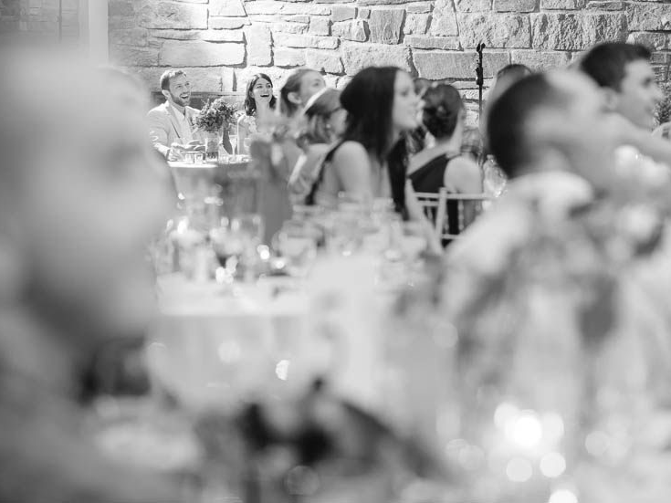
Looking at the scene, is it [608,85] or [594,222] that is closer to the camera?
[594,222]

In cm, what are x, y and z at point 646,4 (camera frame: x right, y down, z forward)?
(229, -182, 1335)

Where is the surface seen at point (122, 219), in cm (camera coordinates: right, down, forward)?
(-16, -2, 138)

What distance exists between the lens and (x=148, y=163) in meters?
1.51

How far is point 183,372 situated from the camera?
2.27 metres

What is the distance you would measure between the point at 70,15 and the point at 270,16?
1.80m

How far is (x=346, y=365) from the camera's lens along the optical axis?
2.32 m

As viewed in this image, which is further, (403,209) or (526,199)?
(403,209)

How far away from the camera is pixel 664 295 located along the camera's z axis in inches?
99.0

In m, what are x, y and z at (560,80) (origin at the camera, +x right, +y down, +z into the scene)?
(0.36, -0.28, 2.93)

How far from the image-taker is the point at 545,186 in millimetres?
2649

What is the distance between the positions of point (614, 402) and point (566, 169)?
2.17 ft

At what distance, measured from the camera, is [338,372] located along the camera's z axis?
7.54ft

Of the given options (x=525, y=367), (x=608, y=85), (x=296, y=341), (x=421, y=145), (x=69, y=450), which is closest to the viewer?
(x=69, y=450)

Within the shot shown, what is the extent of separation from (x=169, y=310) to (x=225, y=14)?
1055 cm

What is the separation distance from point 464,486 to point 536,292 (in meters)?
0.39

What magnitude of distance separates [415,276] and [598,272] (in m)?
1.61

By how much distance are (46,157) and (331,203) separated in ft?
10.9

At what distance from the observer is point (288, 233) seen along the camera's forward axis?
155 inches

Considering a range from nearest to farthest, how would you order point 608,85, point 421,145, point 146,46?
1. point 608,85
2. point 421,145
3. point 146,46

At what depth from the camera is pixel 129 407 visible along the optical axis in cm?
169

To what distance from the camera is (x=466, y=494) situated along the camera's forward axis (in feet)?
5.93
